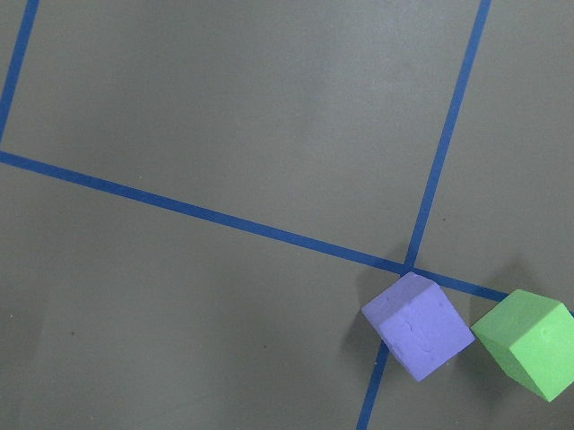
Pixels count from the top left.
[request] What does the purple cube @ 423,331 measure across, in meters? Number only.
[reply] 0.062
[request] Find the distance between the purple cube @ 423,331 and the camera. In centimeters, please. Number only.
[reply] 33.5
